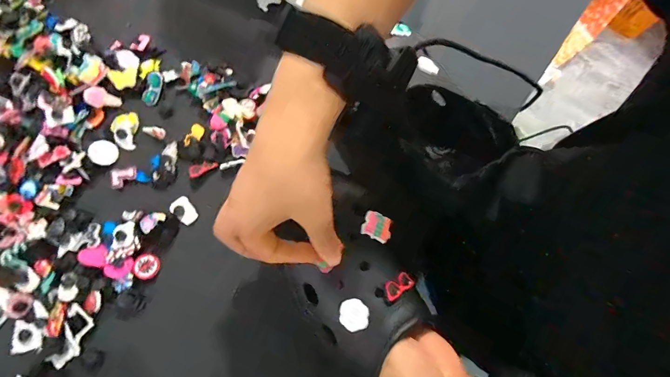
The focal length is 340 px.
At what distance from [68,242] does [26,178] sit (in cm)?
8.5

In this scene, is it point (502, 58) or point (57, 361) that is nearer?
point (57, 361)

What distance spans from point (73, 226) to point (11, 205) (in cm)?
6.6

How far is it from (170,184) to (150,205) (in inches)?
1.18

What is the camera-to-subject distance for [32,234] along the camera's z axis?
0.338m

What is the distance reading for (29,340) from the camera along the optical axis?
33.5cm

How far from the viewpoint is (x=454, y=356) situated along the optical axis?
287 mm

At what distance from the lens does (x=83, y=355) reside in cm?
33.0

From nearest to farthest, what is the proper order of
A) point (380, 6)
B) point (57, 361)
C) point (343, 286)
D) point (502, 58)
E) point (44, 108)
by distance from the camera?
point (380, 6) < point (343, 286) < point (57, 361) < point (44, 108) < point (502, 58)

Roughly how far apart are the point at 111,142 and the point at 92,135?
0.028m

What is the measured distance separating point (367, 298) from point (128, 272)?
0.809 feet

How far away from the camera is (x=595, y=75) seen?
4.294 ft

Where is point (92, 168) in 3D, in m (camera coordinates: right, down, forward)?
(-0.266, -0.022, 0.376)

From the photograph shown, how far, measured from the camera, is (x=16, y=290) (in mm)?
342

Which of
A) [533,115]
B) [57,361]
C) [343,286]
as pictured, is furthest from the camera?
[533,115]

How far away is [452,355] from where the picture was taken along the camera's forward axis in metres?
0.285

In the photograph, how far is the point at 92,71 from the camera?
0.382 metres

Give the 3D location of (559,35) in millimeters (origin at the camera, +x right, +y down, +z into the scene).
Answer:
(302, -206, 460)

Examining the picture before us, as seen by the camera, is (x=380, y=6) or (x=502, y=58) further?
(x=502, y=58)

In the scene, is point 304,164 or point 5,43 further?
point 5,43

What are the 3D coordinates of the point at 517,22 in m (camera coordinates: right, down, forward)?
(0.251, -0.228, 0.469)

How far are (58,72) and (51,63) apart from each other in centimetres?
1.2

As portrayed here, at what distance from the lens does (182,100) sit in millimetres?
399
